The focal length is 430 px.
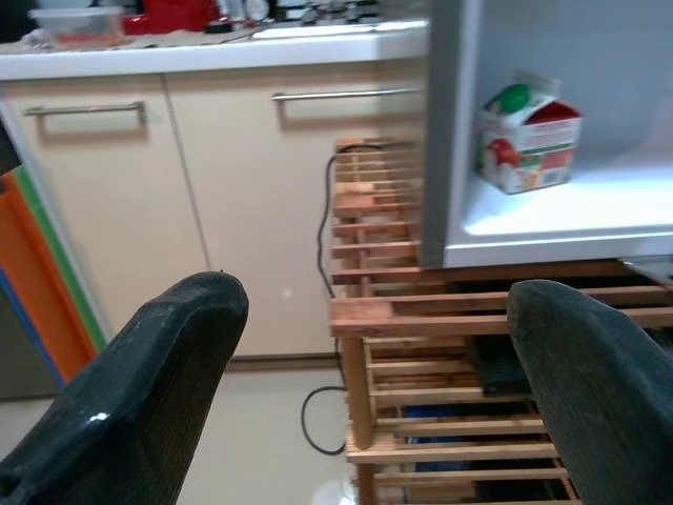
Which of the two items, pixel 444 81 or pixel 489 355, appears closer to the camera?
pixel 444 81

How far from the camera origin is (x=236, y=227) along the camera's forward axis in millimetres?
873

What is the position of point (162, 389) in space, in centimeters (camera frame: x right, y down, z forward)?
(-2.7, 2.1, 6.3)

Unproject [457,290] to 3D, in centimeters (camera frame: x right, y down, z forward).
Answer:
(11.5, 4.1, 41.8)

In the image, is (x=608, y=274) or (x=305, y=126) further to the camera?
(x=305, y=126)

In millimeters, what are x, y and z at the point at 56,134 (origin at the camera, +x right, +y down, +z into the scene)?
(-526, -213, 777)

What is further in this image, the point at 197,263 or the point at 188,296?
the point at 197,263

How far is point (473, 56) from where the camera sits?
302mm

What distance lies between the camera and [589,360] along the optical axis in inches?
2.80

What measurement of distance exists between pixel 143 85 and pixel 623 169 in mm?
734

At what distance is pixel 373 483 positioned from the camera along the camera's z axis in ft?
1.624

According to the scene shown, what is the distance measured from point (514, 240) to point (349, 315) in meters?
0.163

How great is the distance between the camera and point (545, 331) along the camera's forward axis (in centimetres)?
8.6

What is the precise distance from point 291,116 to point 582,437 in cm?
74.5

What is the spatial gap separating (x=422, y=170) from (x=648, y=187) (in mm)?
258

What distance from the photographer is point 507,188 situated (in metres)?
0.431

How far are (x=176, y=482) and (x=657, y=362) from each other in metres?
0.078

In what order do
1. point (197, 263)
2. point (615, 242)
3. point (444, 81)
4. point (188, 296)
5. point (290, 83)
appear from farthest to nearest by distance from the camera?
point (197, 263) > point (290, 83) > point (615, 242) > point (444, 81) > point (188, 296)

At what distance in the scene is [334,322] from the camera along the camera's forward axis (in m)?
0.351

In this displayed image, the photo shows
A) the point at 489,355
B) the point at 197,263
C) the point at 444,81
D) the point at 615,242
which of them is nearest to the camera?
the point at 444,81

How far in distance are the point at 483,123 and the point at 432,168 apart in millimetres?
142

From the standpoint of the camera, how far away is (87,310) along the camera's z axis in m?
0.987

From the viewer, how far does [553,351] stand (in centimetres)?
8.3
